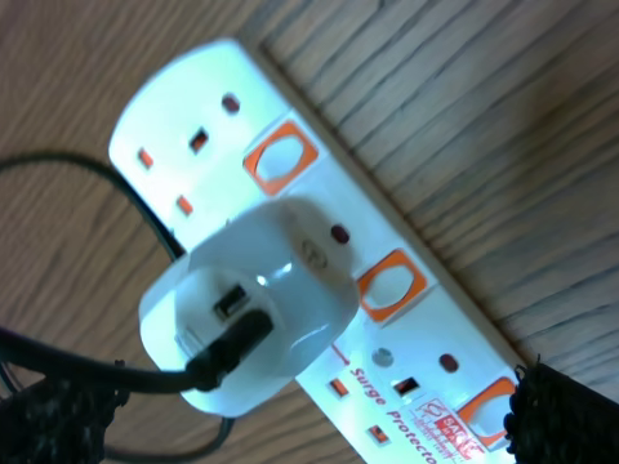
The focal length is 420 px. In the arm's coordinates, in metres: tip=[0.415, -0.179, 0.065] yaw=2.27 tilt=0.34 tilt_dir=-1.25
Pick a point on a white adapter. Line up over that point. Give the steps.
White adapter: pixel (252, 303)
Going straight down, the gripper lands at: (341, 334)
Error right in the picture ≈ -0.022 m
Error up in the picture ≈ 0.009 m
Picture right, in the arm's axes = (cos(yaw), sin(yaw)) = (cos(2.27), sin(2.27)) = (-0.644, 0.765)
Picture up, in the arm's axes = (-sin(yaw), cos(yaw)) = (-0.765, -0.644)
Move = error right * picture right + error up * picture up = -0.022 * (-0.644, 0.765) + 0.009 * (-0.765, -0.644) = (0.007, -0.023) m
Target = tip + move = (0.415, -0.179) + (0.007, -0.023) = (0.422, -0.202) m
Distance to move = sqrt(0.007^2 + (-0.023)^2) = 0.024 m
Already lined up (within 0.02 m)? 0.024 >= 0.02, so no
